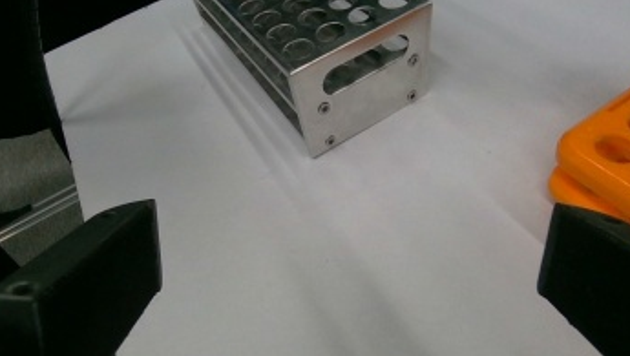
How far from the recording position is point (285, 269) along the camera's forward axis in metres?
0.23

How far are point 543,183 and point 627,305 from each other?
185 millimetres

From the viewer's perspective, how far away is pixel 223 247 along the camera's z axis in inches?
9.97

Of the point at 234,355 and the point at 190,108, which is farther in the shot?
the point at 190,108

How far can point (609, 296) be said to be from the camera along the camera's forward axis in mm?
75

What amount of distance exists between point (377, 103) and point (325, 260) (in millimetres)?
115

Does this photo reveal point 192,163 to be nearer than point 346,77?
No

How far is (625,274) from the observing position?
0.07m

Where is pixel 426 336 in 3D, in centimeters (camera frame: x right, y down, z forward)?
(5.6, 7.9, 19.8)

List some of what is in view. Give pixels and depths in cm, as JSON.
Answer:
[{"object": "steel rack", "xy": [351, 64], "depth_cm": 25.8}]

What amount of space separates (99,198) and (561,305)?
30.6cm

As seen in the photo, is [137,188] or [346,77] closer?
[346,77]

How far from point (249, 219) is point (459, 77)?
19.0cm

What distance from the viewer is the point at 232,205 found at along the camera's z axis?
27.2 cm

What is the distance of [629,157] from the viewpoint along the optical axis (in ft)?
0.61

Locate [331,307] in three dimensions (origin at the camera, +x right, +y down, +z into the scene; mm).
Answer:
(9, 71, 216)

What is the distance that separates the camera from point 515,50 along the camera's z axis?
1.015 feet

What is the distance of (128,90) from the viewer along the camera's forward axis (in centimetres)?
37.8
